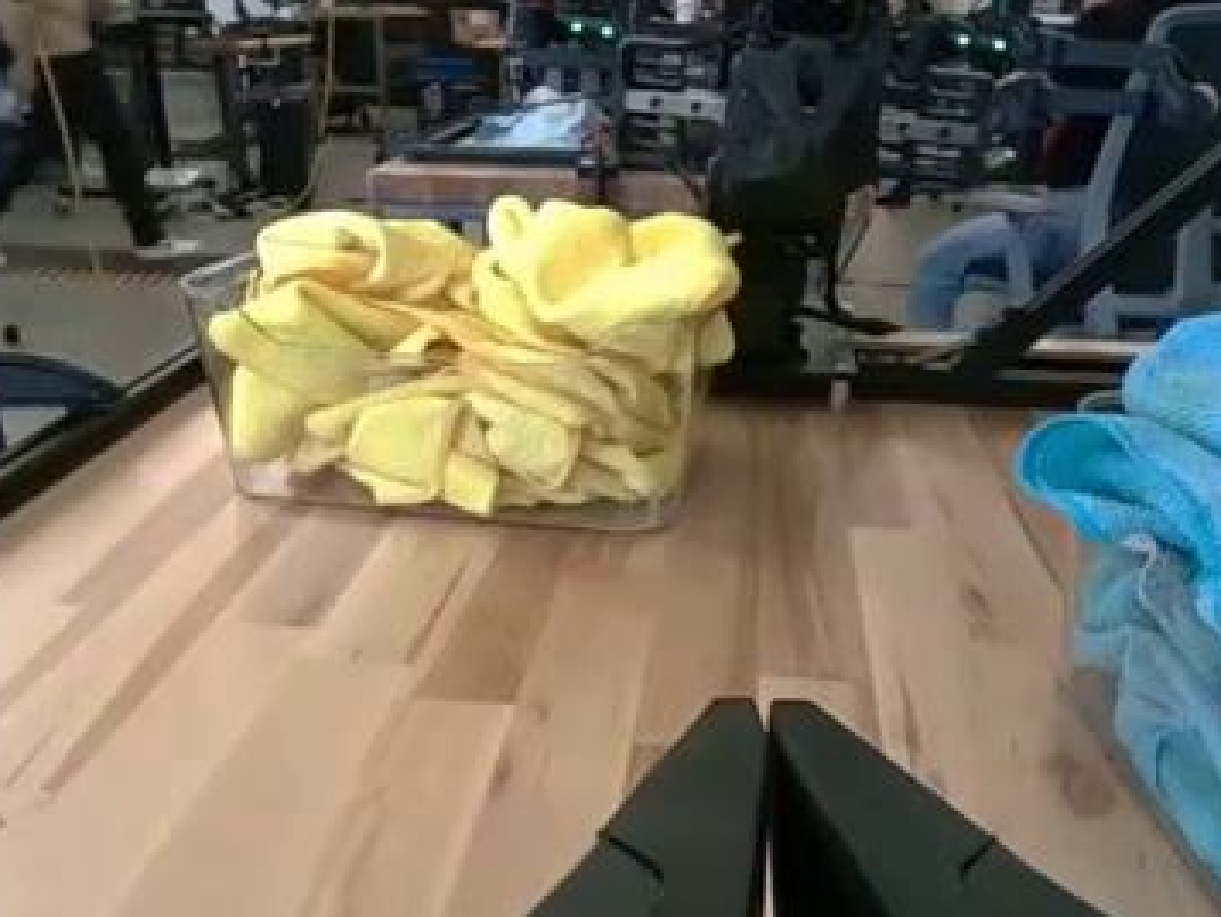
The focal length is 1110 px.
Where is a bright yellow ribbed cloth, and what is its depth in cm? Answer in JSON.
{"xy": [453, 371], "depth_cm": 51.8}
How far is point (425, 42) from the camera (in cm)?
432.3
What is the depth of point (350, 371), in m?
0.523
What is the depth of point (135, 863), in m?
0.323
